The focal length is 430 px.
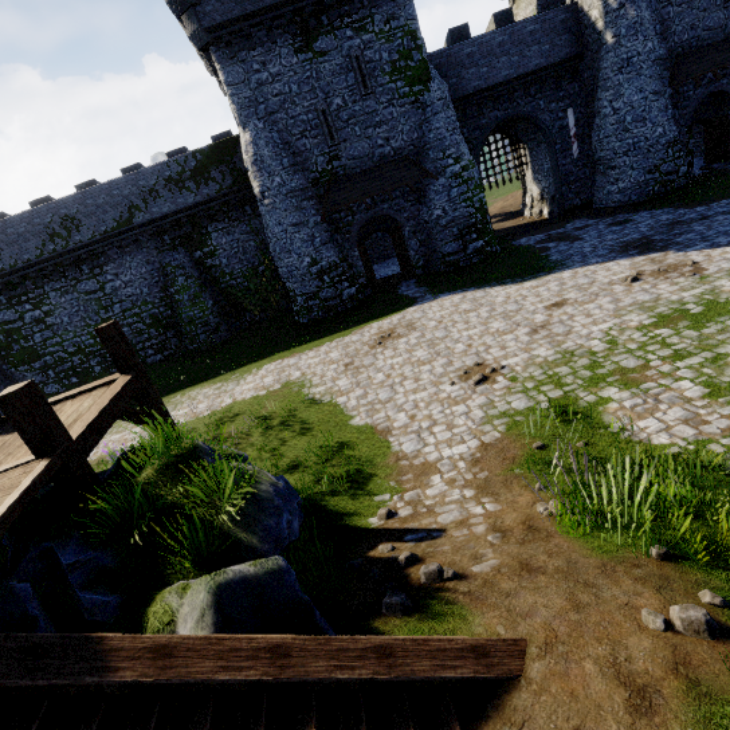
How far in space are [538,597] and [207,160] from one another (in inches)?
976

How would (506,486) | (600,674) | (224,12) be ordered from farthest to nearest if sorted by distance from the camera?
1. (224,12)
2. (506,486)
3. (600,674)

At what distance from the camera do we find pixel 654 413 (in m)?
8.67

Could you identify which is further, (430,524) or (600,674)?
(430,524)

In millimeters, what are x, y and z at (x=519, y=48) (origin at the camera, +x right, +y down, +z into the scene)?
(8705, -17811, 23479)

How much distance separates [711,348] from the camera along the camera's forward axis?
391 inches

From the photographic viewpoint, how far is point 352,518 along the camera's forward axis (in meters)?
8.46

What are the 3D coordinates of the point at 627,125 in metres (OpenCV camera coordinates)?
(14.07, -12.91, 22.86)

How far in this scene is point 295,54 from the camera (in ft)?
63.6

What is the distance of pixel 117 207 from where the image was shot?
74.5ft

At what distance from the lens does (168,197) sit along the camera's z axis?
23.0 m

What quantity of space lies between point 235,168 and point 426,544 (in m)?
22.8

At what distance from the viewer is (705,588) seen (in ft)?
15.9

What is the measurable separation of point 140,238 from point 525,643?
26.4 meters

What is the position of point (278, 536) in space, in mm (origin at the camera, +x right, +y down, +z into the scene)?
(-1061, 2068, 5322)

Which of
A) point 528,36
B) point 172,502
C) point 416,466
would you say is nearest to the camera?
point 172,502

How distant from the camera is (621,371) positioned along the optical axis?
1023cm

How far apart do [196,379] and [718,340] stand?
61.6ft

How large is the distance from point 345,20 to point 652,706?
24.7 metres

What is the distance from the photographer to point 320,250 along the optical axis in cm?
2208

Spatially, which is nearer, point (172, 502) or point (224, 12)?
point (172, 502)

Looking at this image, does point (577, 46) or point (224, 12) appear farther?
point (577, 46)

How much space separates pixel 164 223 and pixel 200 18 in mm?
10078
